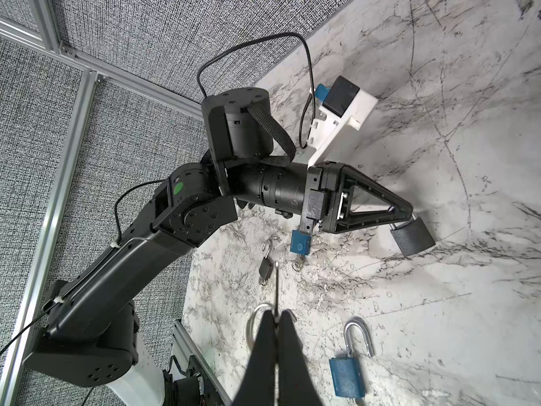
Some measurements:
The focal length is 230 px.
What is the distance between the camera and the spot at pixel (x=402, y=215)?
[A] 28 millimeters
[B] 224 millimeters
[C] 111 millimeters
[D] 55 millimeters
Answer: [B]
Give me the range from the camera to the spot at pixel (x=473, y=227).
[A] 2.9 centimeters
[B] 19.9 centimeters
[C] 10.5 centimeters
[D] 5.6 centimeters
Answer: [B]
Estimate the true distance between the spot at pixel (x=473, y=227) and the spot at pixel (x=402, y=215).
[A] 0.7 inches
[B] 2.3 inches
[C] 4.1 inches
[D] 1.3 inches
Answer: [B]
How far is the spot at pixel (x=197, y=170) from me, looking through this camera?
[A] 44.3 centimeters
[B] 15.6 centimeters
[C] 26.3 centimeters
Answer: [C]
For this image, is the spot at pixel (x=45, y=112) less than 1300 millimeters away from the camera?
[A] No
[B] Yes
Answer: [B]
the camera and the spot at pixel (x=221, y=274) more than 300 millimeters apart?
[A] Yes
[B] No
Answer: [A]
